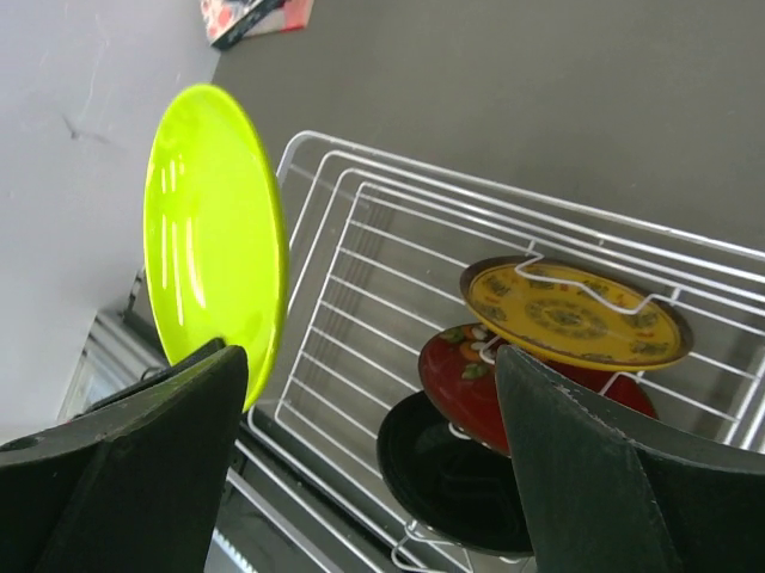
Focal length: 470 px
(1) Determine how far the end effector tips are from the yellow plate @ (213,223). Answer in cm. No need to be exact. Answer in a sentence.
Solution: The fingertips are 13 centimetres from the yellow plate @ (213,223).
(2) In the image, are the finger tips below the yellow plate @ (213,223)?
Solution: Yes.
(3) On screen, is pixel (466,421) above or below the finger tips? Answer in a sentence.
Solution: Pixel (466,421) appears below the finger tips in the image.
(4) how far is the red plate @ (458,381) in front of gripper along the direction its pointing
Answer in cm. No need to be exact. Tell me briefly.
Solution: Around 7 centimetres forward.
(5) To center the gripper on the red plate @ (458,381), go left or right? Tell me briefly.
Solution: From what I can see, right.
